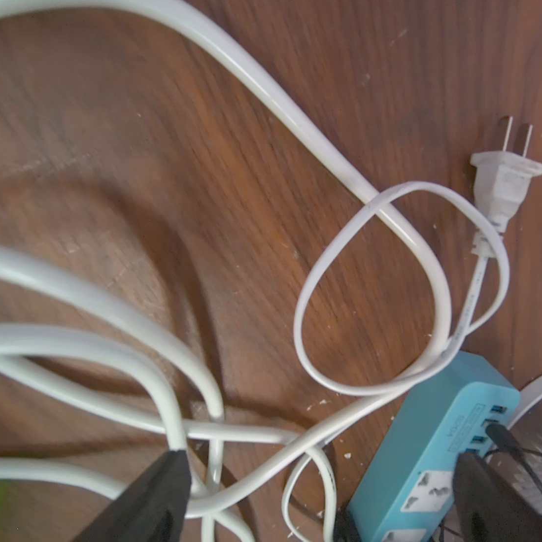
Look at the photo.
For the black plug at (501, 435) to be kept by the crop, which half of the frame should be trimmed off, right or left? Left.
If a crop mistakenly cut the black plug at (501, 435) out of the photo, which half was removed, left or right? Right.
